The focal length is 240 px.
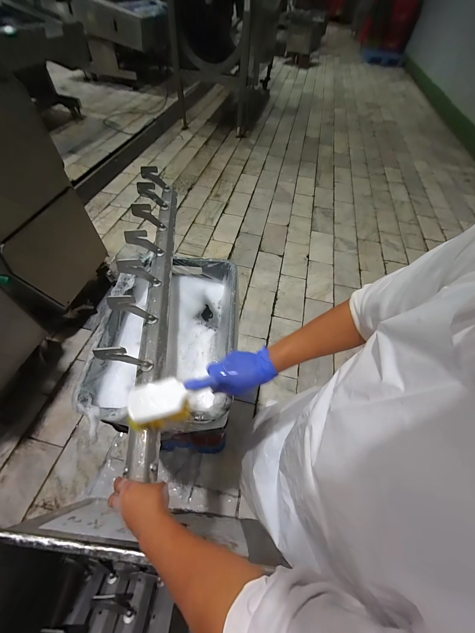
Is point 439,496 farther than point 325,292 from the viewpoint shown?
No

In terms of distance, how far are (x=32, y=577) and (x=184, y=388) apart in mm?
654

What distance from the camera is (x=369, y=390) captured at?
24.3cm

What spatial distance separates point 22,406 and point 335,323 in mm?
1385

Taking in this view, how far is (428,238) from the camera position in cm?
207.7

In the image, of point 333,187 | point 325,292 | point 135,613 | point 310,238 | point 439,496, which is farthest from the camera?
point 333,187

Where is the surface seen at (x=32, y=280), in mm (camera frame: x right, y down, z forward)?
(-1177, -207, 1386)

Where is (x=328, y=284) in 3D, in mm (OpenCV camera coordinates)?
(640, -227, 1689)

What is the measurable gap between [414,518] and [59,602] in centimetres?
90.4

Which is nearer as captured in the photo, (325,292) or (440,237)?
(325,292)

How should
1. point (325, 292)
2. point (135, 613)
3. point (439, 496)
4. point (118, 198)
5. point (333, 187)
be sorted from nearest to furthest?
point (439, 496) → point (135, 613) → point (325, 292) → point (118, 198) → point (333, 187)

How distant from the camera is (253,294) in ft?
5.283

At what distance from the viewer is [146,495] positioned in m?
0.378

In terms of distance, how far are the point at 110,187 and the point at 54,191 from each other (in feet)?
3.986

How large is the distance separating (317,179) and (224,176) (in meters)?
0.966

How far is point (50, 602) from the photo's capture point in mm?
584

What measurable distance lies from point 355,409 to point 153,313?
0.522 metres

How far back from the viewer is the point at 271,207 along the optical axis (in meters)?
2.174

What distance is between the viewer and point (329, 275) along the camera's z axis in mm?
1746

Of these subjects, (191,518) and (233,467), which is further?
(233,467)

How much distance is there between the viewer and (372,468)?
202mm

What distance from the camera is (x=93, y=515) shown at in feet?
1.893

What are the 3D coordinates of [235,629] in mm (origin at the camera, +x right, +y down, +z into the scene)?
(-2, 269, 207)
